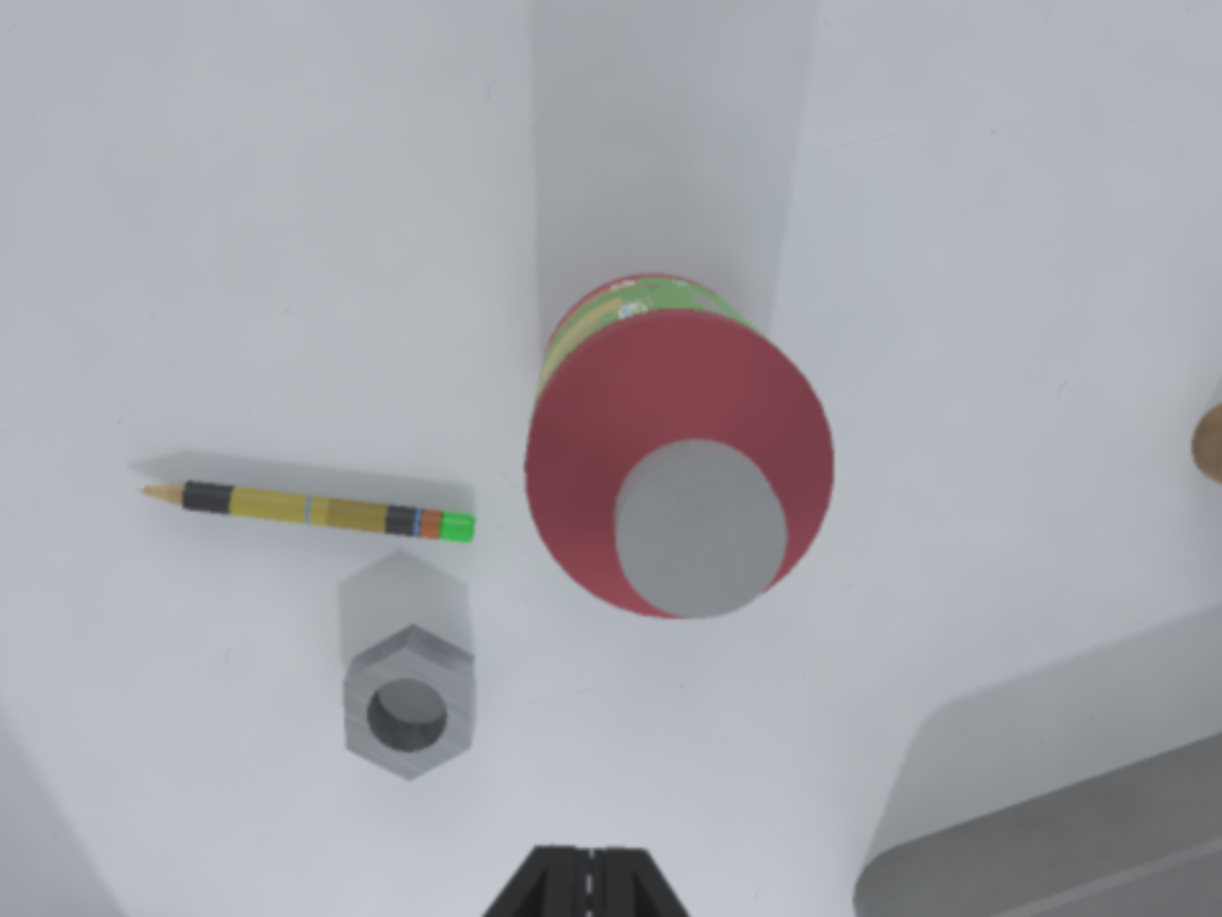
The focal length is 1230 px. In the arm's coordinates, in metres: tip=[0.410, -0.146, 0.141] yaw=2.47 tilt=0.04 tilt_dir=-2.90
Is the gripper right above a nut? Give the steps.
Nut: at (399, 735)
Going straight down, the gripper lands at: (585, 542)
Offset right in the picture ≈ -0.054 m
Offset up in the picture ≈ -0.101 m
Picture right, in the arm's axes = (cos(yaw), sin(yaw)) = (cos(2.47), sin(2.47)) = (-0.783, 0.622)
Picture up, in the arm's axes = (-sin(yaw), cos(yaw)) = (-0.622, -0.783)
Move = offset right × picture right + offset up × picture up = -0.054 × (-0.783, 0.622) + (-0.101) × (-0.622, -0.783) = (0.105, 0.045) m
Target = tip + move = (0.410, -0.146) + (0.105, 0.045) = (0.515, -0.101) m
Distance to move = √(0.105² + 0.045²) = 0.114 m
Lined up (within 0.02 m)? 0.114 ≥ 0.02, so no
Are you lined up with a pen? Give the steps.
Pen: at (314, 509)
Going straight down, the gripper lands at: (585, 542)
Offset right in the picture ≈ -0.079 m
Offset up in the picture ≈ -0.029 m (measured in the arm's xy plane; from this camera angle, the point appears above the landing spot)
Picture right, in the arm's axes = (cos(yaw), sin(yaw)) = (cos(2.47), sin(2.47)) = (-0.783, 0.622)
Picture up, in the arm's axes = (-sin(yaw), cos(yaw)) = (-0.622, -0.783)
Move = offset right × picture right + offset up × picture up = -0.079 × (-0.783, 0.622) + (-0.029) × (-0.622, -0.783) = (0.080, -0.026) m
Target = tip + move = (0.410, -0.146) + (0.080, -0.026) = (0.490, -0.172) m
Distance to move = √(0.080² + (-0.026)²) = 0.084 m
Lined up (within 0.02 m)? 0.084 ≥ 0.02, so no
